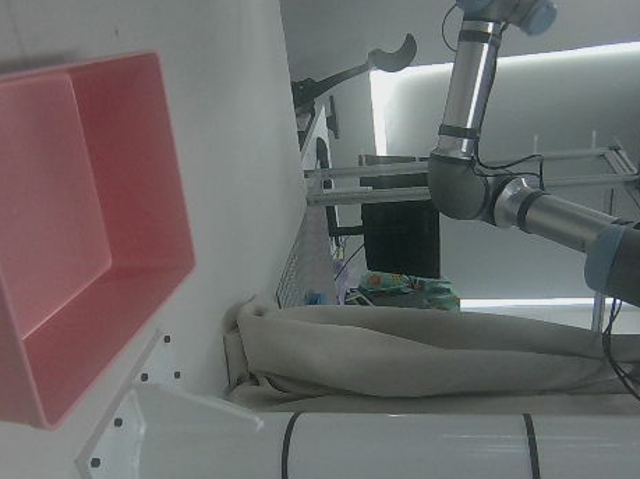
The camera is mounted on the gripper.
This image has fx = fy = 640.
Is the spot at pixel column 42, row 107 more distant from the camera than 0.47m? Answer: Yes
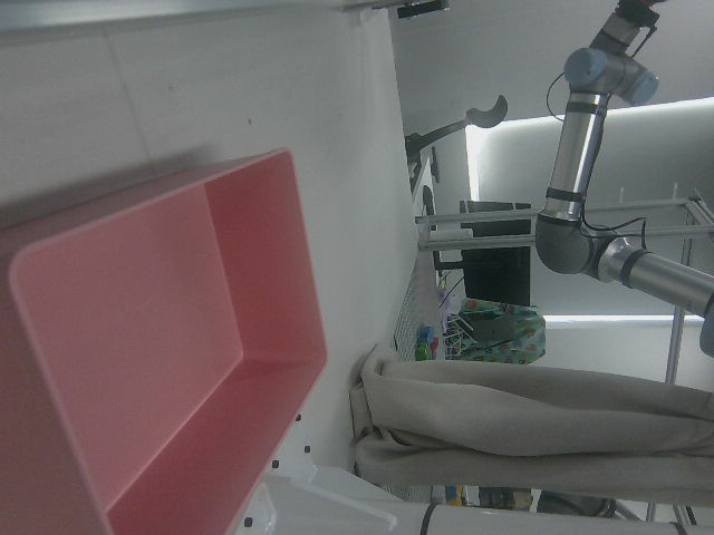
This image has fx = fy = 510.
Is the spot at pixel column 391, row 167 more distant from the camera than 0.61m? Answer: Yes
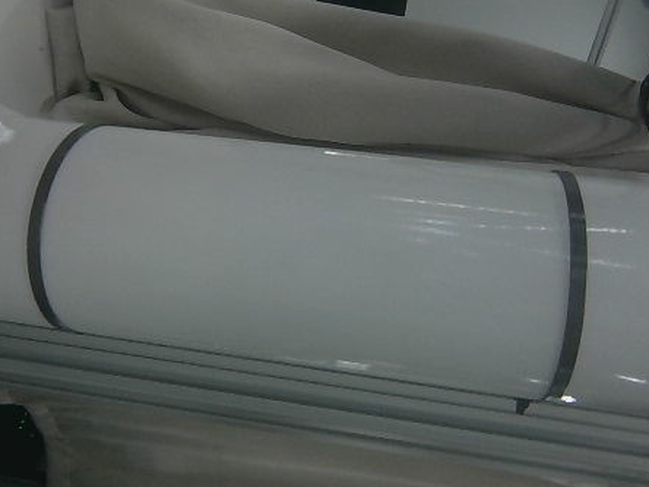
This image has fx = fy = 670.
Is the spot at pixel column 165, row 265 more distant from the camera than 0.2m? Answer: Yes
